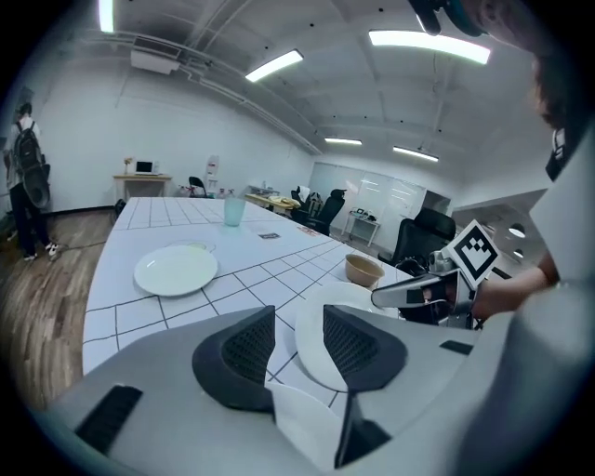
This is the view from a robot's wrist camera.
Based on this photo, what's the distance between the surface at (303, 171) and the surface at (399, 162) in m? 3.56 m.
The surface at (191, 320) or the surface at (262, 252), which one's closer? The surface at (191, 320).
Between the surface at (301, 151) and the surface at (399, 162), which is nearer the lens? The surface at (399, 162).
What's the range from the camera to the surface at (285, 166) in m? 4.69 m.
